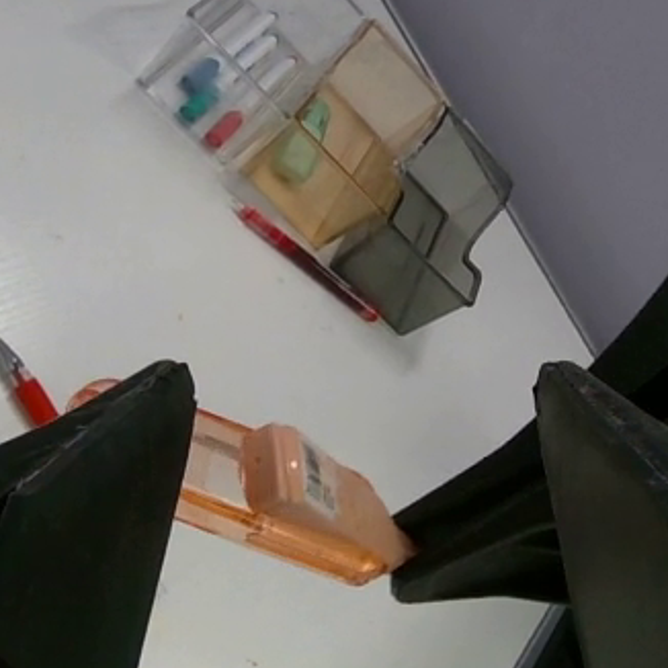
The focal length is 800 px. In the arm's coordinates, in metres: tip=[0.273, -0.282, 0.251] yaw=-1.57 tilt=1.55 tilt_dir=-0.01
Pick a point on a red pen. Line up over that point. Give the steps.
Red pen: at (251, 216)
Where the gripper would land: (271, 428)
Error right in the picture ~ 0.099 m, after correcting for the viewing angle (in raw pixels, the point is left of the landing spot)
Error up in the picture ~ 0.258 m
Picture right, in the arm's axes = (cos(yaw), sin(yaw)) = (cos(-1.57), sin(-1.57)) = (0.001, -1.000)
Picture up, in the arm's axes = (-sin(yaw), cos(yaw)) = (1.000, 0.001)
Move = error right * picture right + error up * picture up = 0.099 * (0.001, -1.000) + 0.258 * (1.000, 0.001) = (0.258, -0.099) m
New position = tip + move = (0.273, -0.282) + (0.258, -0.099) = (0.531, -0.381) m
Length of the move = sqrt(0.258**2 + (-0.099)**2) = 0.276 m
Lined up before moving (within 0.02 m)? 0.276 >= 0.02, so no
